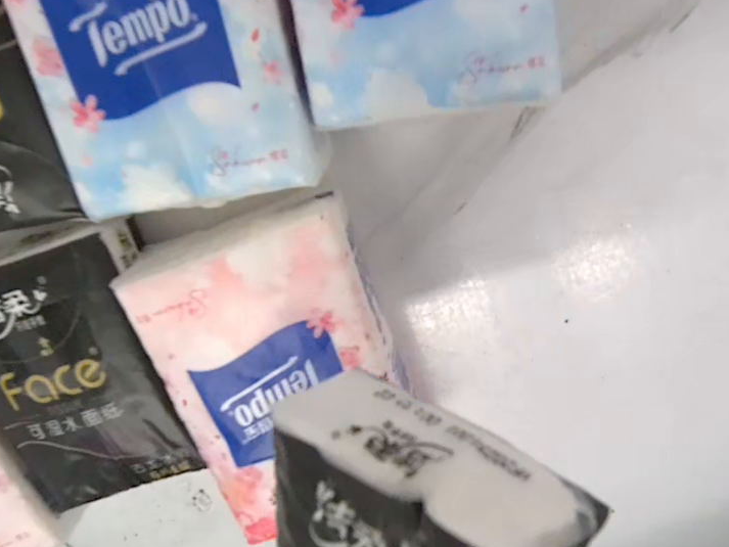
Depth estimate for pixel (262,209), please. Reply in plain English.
18 cm.
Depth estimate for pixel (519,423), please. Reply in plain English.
20 cm.
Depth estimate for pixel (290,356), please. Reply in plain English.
16 cm.
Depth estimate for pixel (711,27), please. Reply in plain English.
15 cm.
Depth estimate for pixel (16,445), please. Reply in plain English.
19 cm.
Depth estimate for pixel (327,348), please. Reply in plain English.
16 cm.
